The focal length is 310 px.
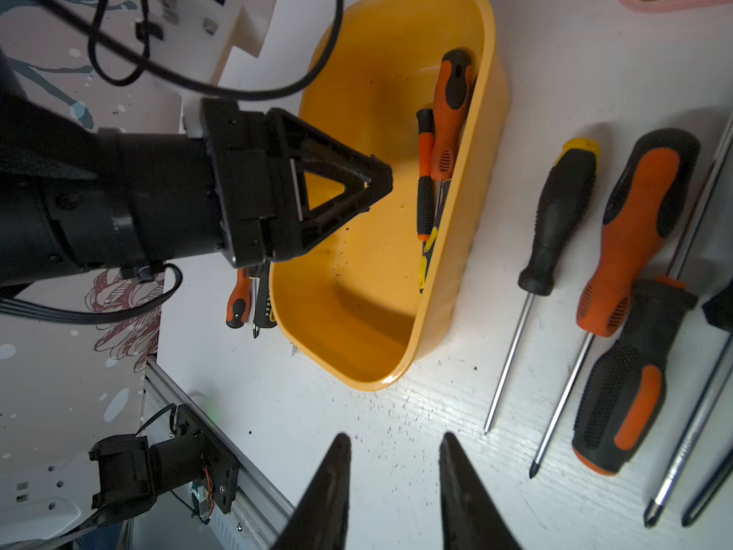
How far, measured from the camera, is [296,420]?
351 millimetres

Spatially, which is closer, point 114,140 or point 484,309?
point 114,140

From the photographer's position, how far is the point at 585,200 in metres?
0.163

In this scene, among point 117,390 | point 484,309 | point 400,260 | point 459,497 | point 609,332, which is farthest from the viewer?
point 117,390

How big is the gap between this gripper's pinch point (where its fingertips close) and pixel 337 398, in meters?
0.226

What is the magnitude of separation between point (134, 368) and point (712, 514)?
0.829 meters

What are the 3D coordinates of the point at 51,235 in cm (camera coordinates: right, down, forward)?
(-11.1, -1.3, 11.8)

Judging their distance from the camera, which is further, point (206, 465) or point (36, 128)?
point (206, 465)

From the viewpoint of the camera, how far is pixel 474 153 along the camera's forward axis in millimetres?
170

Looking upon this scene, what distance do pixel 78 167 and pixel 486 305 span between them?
218 millimetres

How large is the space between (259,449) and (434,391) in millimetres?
270

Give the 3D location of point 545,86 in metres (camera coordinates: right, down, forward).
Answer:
(0.118, -0.115, 0.193)

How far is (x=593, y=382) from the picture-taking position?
6.07 inches

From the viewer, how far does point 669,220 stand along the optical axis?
0.136 metres

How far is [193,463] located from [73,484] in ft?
0.419

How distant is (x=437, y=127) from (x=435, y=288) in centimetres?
11.5

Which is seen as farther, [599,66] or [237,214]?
[599,66]

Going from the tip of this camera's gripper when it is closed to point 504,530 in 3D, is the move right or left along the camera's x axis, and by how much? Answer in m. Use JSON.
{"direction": "right", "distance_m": 0.020}

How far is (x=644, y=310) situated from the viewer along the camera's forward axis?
0.468 feet

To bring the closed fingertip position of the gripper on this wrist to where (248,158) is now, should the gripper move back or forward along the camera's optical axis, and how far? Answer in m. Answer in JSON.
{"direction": "forward", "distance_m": 0.038}

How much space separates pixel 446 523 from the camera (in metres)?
0.080

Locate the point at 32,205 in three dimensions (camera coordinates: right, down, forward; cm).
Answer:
(-11.3, -2.2, 11.3)

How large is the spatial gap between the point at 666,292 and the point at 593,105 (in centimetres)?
11.0

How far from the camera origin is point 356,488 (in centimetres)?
28.9

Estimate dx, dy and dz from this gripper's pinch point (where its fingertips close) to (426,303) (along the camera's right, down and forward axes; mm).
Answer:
(27, -35, 77)

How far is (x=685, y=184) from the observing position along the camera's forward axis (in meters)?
0.133

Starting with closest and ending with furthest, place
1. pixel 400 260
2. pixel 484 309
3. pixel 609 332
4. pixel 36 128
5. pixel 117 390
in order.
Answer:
pixel 36 128
pixel 609 332
pixel 484 309
pixel 400 260
pixel 117 390
